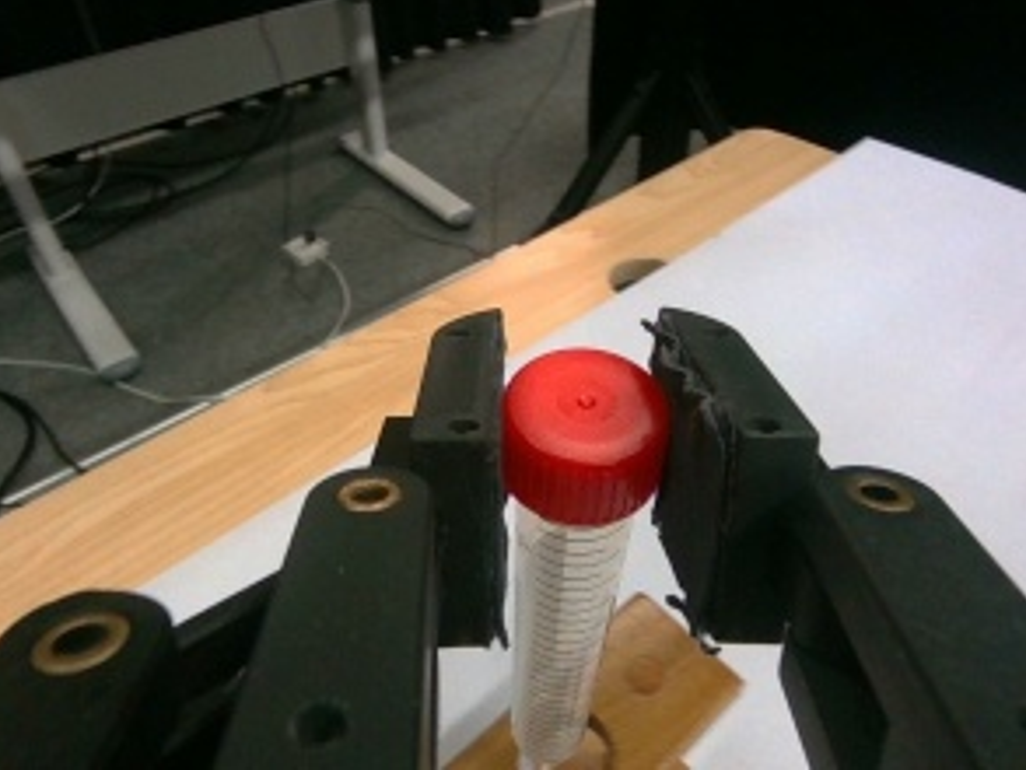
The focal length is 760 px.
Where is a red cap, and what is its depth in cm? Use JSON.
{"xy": [583, 400], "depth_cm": 8.7}
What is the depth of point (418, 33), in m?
2.313
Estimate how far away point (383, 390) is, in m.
0.418
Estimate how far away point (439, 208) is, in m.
1.641
